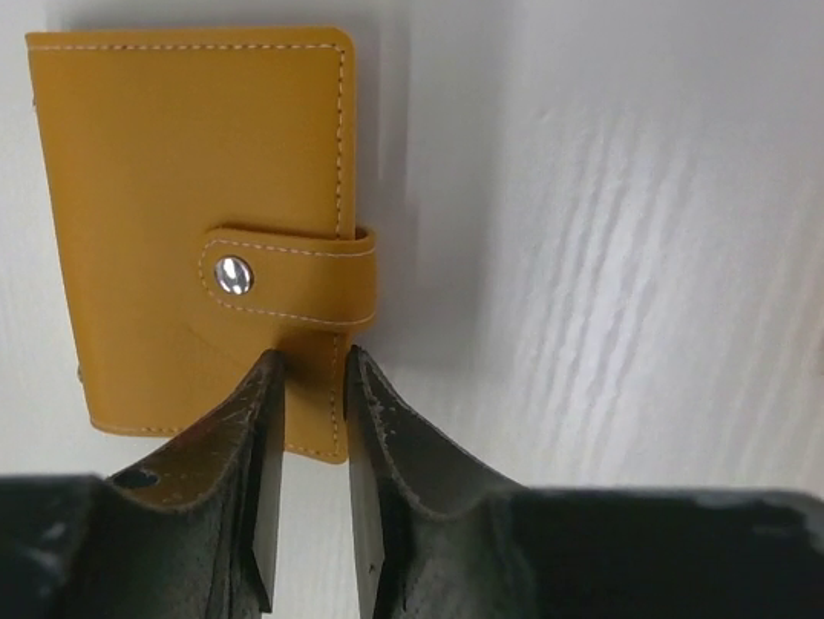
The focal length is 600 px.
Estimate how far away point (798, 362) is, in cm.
12.6
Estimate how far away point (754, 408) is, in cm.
13.2
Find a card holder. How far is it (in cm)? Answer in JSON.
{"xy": [199, 216], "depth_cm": 13.3}
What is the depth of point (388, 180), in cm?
13.4
